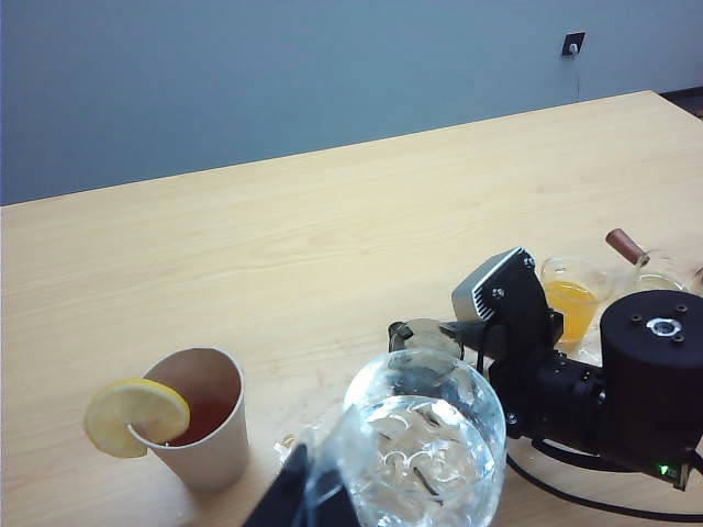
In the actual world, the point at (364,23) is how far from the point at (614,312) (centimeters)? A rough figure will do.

146 centimeters

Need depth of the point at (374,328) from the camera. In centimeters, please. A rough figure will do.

49 centimeters

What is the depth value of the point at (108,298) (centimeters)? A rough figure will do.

52 centimeters

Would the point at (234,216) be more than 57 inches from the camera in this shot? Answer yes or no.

No

